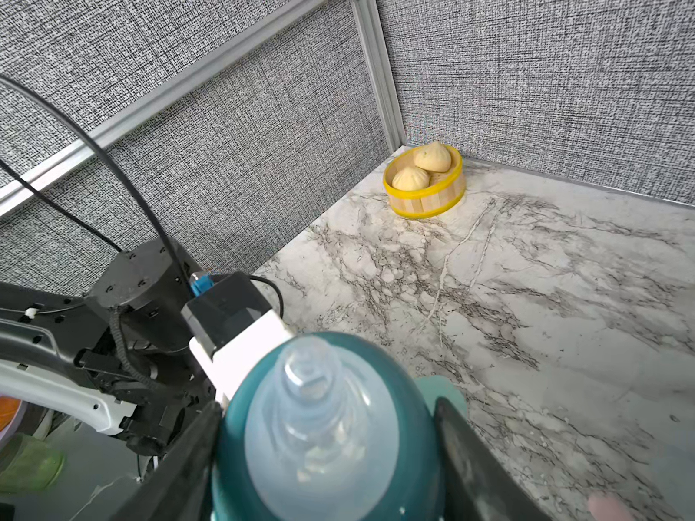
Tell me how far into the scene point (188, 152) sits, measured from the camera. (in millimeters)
601 millimeters.
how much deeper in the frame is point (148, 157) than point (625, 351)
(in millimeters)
192 millimeters.
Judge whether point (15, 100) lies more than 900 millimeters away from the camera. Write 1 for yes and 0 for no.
0
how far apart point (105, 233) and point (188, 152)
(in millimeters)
231 millimeters.
